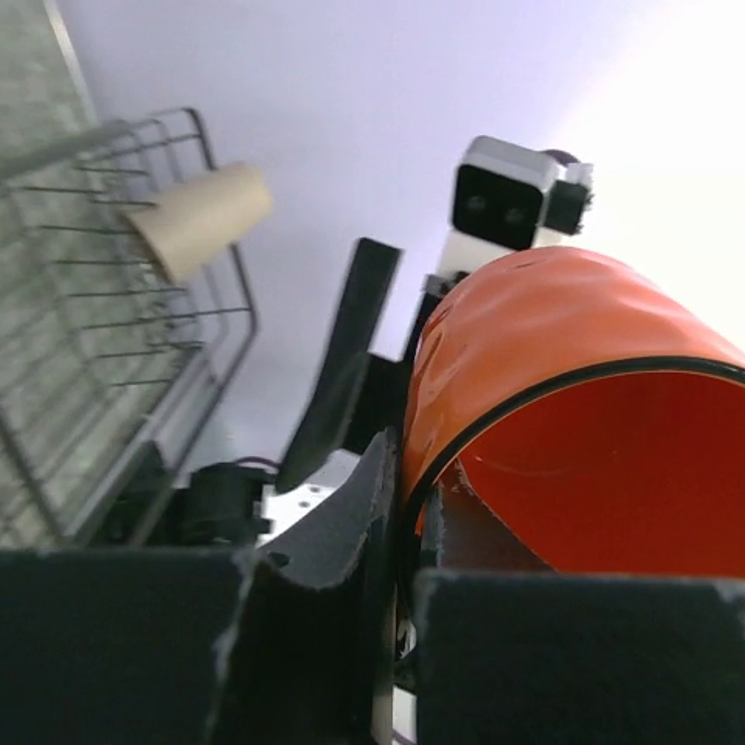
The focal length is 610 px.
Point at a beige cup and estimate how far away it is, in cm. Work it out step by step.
Location: (200, 216)
Edges: (149, 250), (261, 178)
Size in pixels = √((261 − 149)² + (250 − 178)²) = 133 px
Actual size ≈ 13.5 cm
Distance = focal length × actual size ÷ size in pixels = 610 × 13.5 ÷ 133 = 61.9 cm
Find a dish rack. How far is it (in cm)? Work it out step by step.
Location: (86, 357)
Edges: (103, 126), (103, 514)
Size in pixels = 514 − 126 = 388 px
Actual size ≈ 39.9 cm
Distance = focal length × actual size ÷ size in pixels = 610 × 39.9 ÷ 388 = 62.7 cm
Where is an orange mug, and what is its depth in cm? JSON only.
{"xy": [624, 441], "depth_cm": 18.1}
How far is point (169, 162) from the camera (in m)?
0.699
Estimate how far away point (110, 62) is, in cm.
64.7
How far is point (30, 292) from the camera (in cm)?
50.4
